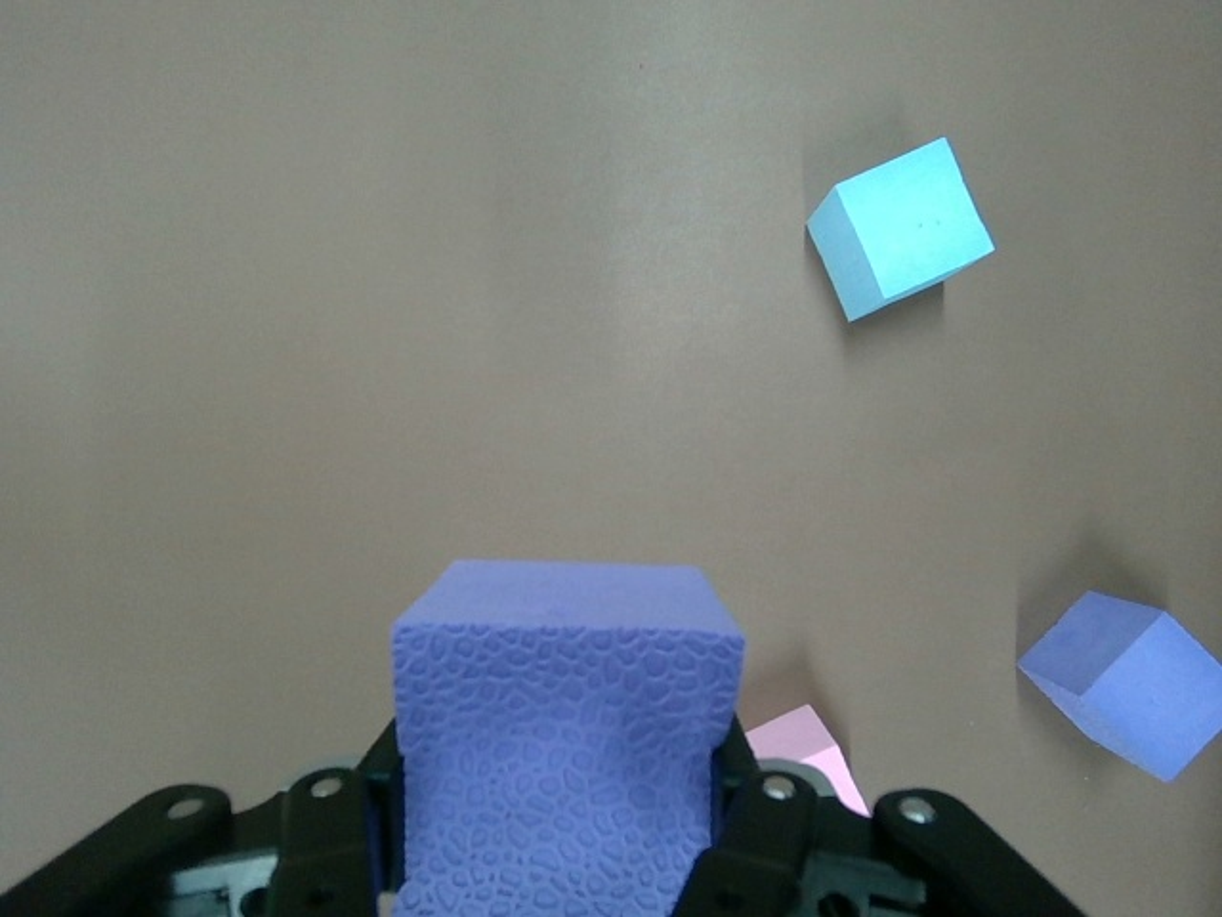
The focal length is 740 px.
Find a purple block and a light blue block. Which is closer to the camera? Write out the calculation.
Purple block: at (566, 692), depth ≈ 12.6 cm
Light blue block: at (898, 228), depth ≈ 35.5 cm
Comparison: 12.6 < 35.5
Closer to the camera: purple block
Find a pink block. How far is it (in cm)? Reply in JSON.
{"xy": [795, 736], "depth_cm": 38.8}
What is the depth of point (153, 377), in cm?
41.9
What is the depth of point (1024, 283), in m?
0.412
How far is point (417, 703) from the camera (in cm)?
12.7
